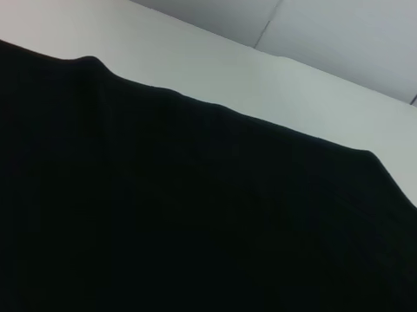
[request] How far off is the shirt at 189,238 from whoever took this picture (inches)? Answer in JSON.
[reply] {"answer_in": 15.0}
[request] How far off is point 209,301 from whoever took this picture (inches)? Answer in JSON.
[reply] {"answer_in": 13.3}
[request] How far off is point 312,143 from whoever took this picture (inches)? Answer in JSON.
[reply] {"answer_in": 25.3}
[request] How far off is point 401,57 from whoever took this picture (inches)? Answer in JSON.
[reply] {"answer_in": 41.4}
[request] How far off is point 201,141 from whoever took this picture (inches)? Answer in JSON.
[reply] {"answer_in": 20.2}
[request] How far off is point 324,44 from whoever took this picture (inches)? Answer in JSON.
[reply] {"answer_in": 39.0}
